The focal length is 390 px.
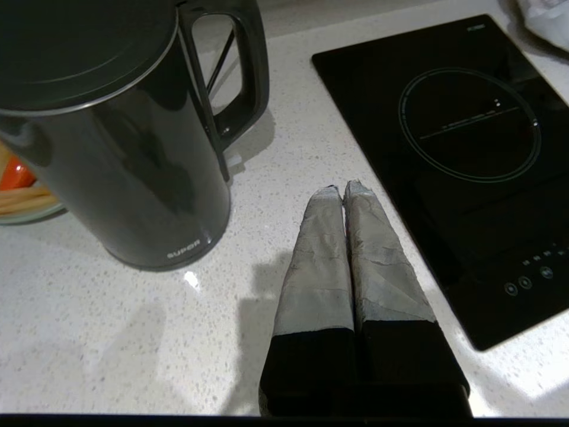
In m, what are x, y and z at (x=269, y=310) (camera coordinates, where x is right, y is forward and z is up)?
(-0.014, 0.380, -0.095)

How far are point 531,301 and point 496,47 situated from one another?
38.6 cm

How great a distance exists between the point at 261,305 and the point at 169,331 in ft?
0.29

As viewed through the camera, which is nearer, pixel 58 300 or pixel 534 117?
pixel 58 300

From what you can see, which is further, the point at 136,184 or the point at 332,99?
the point at 332,99

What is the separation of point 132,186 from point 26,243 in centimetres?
21.8

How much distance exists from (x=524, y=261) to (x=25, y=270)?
1.707 ft

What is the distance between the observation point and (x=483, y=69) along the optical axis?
0.53 meters

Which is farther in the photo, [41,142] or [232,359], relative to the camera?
[232,359]

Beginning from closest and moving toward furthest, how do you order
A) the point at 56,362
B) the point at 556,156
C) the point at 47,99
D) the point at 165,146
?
1. the point at 47,99
2. the point at 165,146
3. the point at 56,362
4. the point at 556,156

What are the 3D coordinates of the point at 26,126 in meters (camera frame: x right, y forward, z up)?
(-0.130, 0.201, 0.044)

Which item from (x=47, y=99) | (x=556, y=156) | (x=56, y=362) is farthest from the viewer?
(x=556, y=156)

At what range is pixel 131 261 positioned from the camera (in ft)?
1.22

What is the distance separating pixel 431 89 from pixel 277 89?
0.686 feet

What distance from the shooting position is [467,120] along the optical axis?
48.9 cm

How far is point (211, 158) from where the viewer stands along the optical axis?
0.32 meters

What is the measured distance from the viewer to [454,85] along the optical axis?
51.6 centimetres

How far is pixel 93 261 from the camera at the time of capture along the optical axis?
39.9 cm

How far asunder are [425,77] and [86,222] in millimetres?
450

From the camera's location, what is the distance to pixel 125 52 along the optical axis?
0.688ft

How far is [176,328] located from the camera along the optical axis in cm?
37.1

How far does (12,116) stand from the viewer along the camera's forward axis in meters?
0.19

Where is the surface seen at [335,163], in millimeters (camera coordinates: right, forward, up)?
(61, 455, 59)
